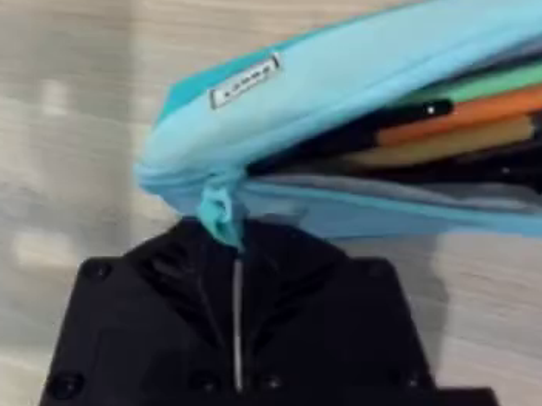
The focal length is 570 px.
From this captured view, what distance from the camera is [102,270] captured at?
161mm

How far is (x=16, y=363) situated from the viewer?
0.300 m

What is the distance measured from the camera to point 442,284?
0.893 feet

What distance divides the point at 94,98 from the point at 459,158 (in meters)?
0.177

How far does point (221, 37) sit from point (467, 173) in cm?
13.1

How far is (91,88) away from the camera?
284 mm

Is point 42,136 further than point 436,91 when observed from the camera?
Yes

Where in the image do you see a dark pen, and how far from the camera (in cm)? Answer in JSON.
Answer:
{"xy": [351, 138], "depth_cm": 23.6}

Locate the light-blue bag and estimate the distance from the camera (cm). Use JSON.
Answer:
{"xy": [380, 64], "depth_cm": 20.2}

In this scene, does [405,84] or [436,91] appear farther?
[436,91]

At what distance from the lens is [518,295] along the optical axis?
269 mm

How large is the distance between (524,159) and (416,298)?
0.268 ft

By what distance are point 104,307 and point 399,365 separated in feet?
0.245

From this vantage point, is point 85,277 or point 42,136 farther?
point 42,136

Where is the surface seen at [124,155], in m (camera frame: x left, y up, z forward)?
(0.075, 0.025, 0.285)

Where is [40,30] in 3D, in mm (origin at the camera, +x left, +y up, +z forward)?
(120, 90, 284)

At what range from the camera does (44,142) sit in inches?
11.38

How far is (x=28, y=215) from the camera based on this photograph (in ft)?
0.961

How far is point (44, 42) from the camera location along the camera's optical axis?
0.285 meters
